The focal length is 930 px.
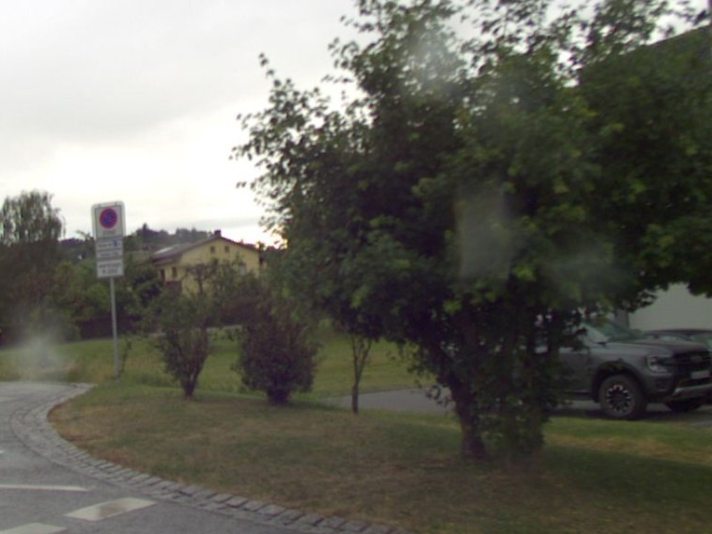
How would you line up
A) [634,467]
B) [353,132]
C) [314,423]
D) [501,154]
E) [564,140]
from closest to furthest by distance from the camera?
[564,140] < [501,154] < [353,132] < [634,467] < [314,423]

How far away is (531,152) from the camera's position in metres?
6.42

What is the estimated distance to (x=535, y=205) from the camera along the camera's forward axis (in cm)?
690

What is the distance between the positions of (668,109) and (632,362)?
1.78 meters

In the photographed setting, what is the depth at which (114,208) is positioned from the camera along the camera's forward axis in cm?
1677

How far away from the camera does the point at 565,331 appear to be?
20.7ft

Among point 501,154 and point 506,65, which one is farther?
point 506,65

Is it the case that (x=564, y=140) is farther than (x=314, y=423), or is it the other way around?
(x=314, y=423)

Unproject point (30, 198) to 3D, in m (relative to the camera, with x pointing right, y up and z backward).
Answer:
(-25.45, 5.33, -70.19)

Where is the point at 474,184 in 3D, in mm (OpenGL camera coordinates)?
(732, 523, -6435)

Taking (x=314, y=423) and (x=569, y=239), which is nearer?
(x=569, y=239)

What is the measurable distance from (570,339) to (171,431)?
452 centimetres

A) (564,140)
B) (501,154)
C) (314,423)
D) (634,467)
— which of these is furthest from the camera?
(314,423)

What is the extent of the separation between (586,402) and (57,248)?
6721 cm

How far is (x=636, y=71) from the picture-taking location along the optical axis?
6.42 metres

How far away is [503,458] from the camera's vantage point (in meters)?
8.24

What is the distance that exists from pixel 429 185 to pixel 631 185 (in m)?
1.26

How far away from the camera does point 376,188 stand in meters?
6.92

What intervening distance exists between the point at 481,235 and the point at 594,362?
4.12ft

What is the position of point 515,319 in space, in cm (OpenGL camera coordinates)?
(122, -41, -795)

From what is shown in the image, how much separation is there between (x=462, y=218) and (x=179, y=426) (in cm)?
455

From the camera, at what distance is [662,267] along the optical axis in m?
6.97

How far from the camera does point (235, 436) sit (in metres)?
9.49
